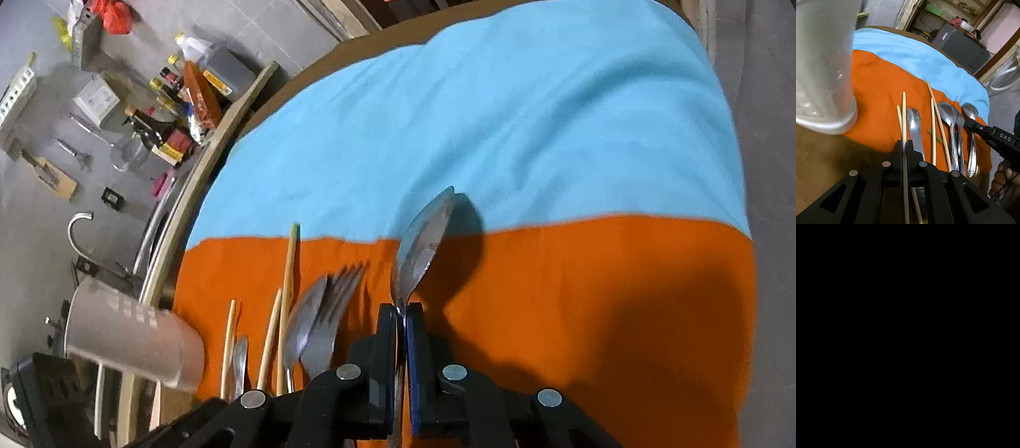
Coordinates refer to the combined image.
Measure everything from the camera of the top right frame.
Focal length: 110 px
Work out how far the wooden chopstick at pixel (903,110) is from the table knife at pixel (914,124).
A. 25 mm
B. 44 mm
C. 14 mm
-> A.
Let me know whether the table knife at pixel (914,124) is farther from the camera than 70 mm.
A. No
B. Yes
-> B.
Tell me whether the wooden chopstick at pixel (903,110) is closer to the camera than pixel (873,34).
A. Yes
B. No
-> A.
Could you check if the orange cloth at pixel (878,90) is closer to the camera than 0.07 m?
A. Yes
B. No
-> B.
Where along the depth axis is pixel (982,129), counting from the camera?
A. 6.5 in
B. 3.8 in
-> A.
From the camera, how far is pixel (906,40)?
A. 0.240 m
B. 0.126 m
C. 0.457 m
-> A.
